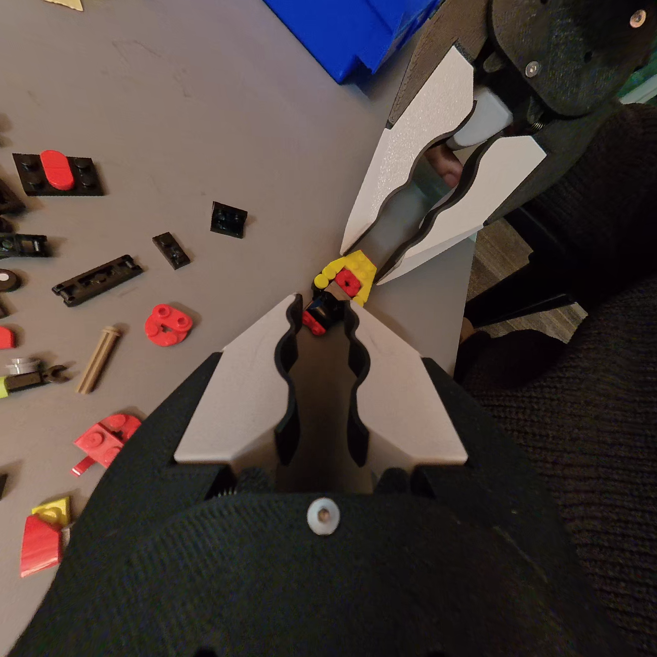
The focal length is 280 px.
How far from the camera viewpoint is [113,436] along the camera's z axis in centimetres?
9.7

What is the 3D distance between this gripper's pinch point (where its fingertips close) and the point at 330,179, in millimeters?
99

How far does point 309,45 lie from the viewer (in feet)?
0.69

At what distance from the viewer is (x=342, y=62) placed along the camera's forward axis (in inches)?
8.23

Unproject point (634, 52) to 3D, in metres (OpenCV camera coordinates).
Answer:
(0.132, -0.119, 0.119)

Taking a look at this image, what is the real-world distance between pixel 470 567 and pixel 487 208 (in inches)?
6.07

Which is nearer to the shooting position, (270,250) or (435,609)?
(435,609)

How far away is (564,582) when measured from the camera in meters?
0.05

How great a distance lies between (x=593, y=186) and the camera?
0.23m

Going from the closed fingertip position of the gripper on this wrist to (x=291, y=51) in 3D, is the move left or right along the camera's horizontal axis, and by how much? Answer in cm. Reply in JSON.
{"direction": "left", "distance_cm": 2.7}

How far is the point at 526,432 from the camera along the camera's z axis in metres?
0.15

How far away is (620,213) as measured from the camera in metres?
0.23

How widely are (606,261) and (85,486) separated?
15.46 inches

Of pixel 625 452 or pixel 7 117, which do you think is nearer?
pixel 7 117

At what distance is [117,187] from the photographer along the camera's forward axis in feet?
0.41

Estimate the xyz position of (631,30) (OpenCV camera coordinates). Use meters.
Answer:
(0.128, -0.126, 0.116)

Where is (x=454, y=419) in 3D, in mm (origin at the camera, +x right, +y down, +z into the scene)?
(33, 24, 73)

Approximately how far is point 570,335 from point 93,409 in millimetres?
2764

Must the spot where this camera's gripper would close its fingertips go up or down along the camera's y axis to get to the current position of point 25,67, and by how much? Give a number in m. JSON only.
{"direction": "up", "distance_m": 0.096}

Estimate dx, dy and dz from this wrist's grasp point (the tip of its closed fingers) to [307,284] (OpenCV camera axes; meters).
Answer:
(-0.012, -0.012, 0.010)

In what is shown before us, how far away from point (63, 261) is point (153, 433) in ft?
0.29

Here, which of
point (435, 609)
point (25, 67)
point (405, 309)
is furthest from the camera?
point (405, 309)

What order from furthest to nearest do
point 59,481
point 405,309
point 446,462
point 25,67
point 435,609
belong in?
point 405,309 > point 25,67 > point 59,481 > point 446,462 > point 435,609

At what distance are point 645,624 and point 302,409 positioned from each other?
15.7 centimetres

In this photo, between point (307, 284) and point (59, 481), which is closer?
point (59, 481)

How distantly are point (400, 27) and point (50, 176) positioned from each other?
23.4 cm

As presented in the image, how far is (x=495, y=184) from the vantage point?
140mm
